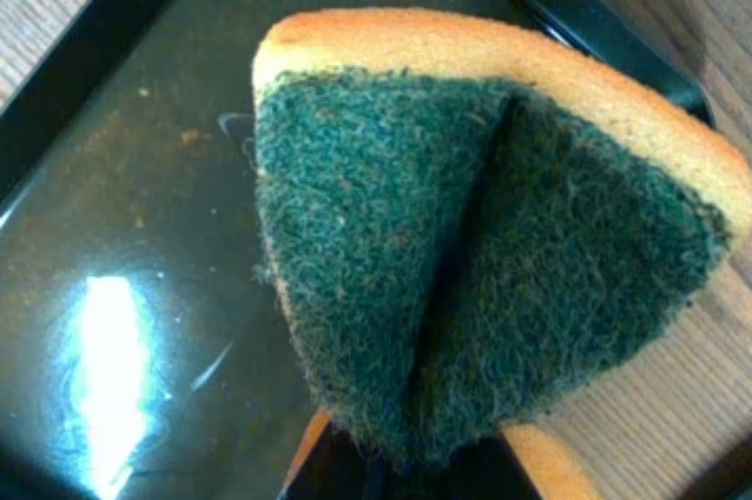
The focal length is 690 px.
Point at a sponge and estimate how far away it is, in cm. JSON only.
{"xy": [508, 207], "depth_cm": 7.3}
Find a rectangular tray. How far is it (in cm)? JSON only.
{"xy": [43, 397], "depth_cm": 25.2}
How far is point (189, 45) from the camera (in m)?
0.247
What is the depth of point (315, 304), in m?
0.072
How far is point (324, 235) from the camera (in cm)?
7.1
